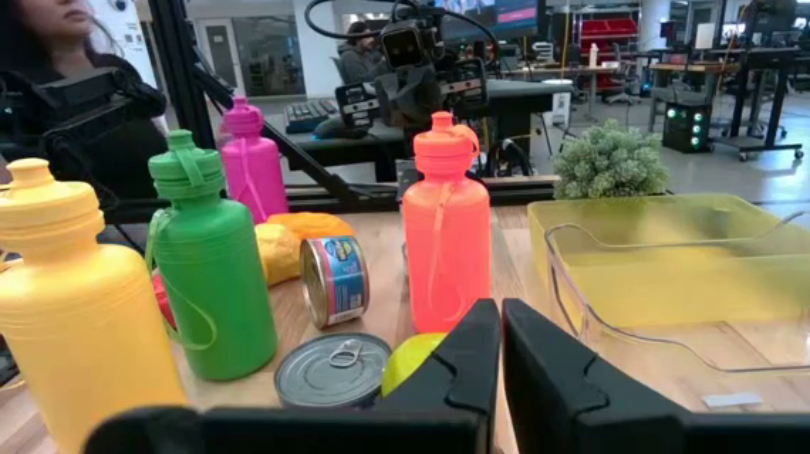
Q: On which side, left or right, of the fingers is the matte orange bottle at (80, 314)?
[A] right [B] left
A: B
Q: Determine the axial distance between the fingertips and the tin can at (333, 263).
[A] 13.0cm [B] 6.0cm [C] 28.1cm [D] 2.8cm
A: C
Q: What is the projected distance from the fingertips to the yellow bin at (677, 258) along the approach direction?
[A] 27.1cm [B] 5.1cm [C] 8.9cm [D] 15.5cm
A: A
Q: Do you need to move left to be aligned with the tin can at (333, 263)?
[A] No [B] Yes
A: B
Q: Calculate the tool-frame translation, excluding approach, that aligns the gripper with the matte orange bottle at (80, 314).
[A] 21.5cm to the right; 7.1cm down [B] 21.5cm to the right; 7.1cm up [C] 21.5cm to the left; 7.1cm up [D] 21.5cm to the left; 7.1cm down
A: D
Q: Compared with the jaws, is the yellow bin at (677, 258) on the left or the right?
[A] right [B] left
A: A
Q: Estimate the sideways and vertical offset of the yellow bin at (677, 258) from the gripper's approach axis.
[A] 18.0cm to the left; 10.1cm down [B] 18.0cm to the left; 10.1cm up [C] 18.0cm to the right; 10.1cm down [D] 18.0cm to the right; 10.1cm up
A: C
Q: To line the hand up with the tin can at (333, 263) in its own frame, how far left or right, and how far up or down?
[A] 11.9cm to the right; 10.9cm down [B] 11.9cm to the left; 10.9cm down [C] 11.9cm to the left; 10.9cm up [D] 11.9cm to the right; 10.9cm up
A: B
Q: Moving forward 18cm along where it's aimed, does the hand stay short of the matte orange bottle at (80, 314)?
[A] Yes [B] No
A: B
